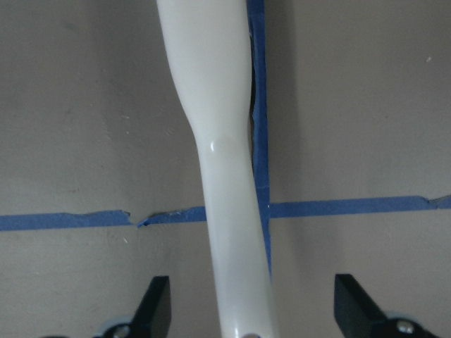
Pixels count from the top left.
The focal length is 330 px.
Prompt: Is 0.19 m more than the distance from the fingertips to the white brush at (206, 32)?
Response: yes

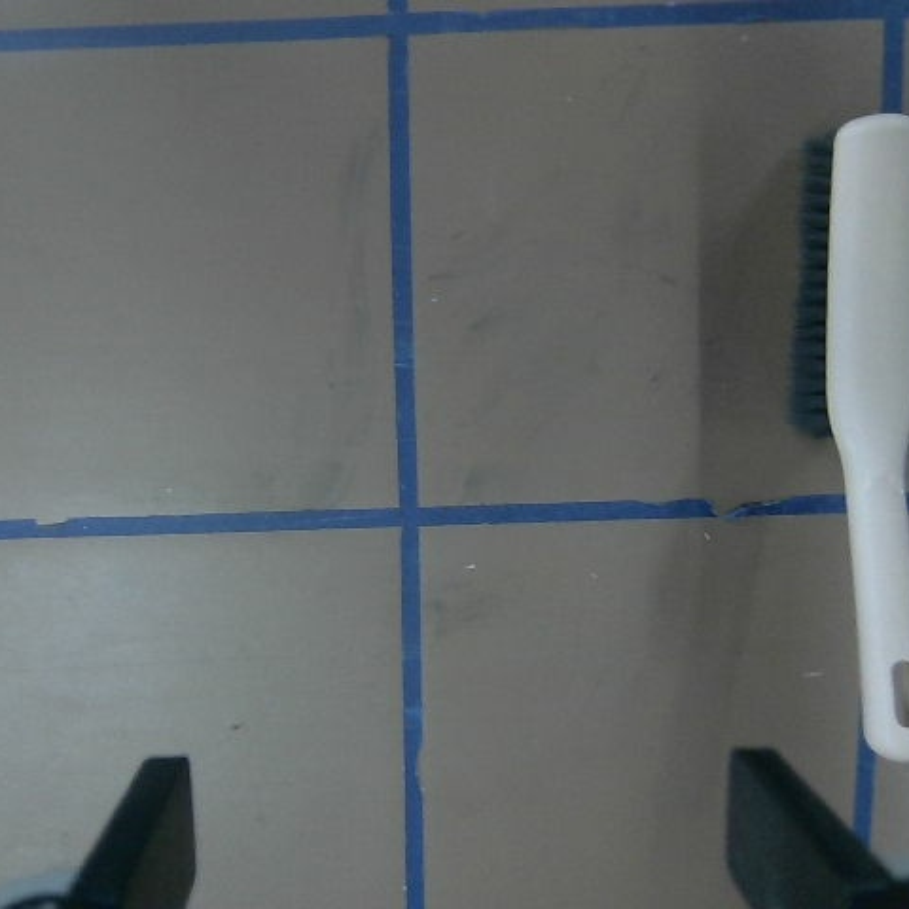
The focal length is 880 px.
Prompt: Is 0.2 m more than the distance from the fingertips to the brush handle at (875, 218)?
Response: no

